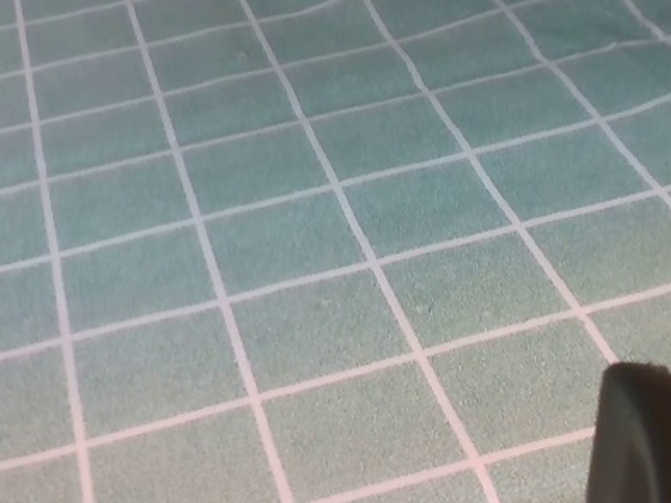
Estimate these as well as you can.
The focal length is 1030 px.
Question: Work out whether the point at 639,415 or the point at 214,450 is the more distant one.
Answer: point at 214,450

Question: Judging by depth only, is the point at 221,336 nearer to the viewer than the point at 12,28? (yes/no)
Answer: Yes.

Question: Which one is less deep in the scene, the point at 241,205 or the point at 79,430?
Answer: point at 79,430

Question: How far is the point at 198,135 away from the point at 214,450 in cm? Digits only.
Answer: 13.9

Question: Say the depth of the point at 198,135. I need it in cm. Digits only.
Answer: 37.2

